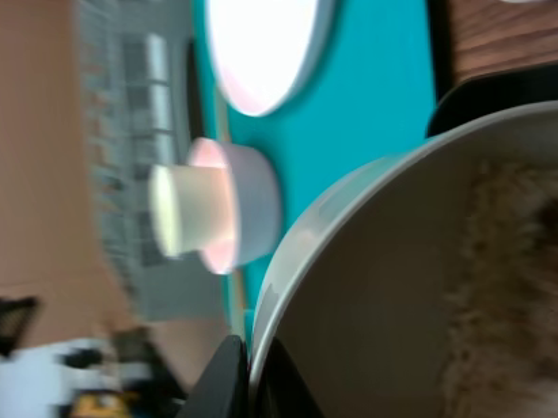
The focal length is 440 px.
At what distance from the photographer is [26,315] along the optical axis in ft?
1.598

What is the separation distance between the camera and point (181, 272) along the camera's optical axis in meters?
0.496

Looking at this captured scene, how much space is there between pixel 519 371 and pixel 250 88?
0.293 m

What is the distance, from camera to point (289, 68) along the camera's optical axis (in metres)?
0.319

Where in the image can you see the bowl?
[364,215]

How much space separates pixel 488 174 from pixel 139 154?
15.64 inches

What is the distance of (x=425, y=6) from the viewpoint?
20.6cm

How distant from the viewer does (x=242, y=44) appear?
0.379 m

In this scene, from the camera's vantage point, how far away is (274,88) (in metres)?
0.337

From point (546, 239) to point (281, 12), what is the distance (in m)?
0.256

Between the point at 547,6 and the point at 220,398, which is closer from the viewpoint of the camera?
the point at 220,398

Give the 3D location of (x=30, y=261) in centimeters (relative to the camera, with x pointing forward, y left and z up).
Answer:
(91.1, 53.3, -11.2)

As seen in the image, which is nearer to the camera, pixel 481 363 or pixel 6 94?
pixel 481 363

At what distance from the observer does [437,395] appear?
5.39 inches

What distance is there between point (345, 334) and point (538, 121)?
0.073 m

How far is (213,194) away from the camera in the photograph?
34.5cm

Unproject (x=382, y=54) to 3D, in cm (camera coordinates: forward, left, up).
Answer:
(24.9, -5.8, 8.7)

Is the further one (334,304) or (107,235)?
(107,235)
